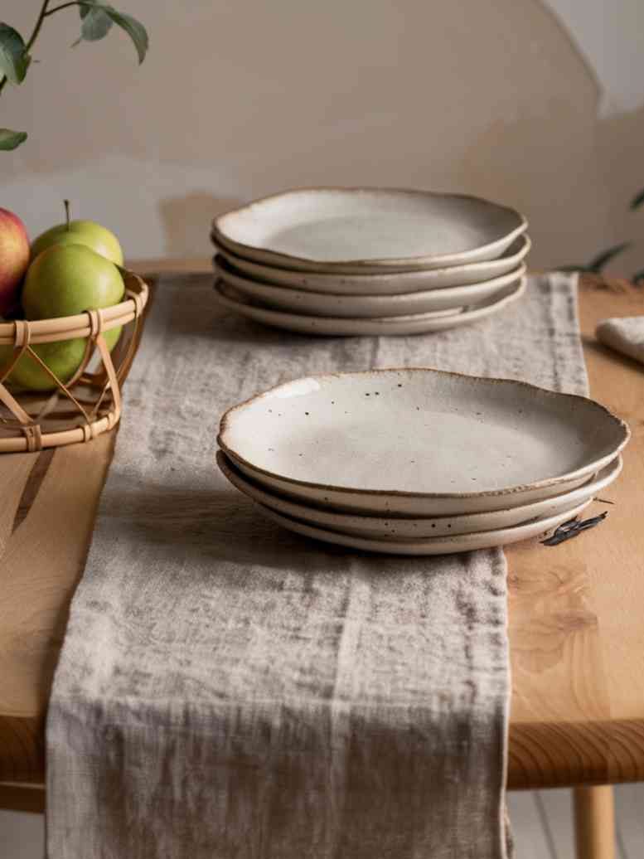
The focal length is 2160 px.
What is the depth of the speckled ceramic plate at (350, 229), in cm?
192.3
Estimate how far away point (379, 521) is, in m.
1.361
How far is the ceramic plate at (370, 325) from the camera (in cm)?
180.2
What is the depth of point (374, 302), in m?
1.794
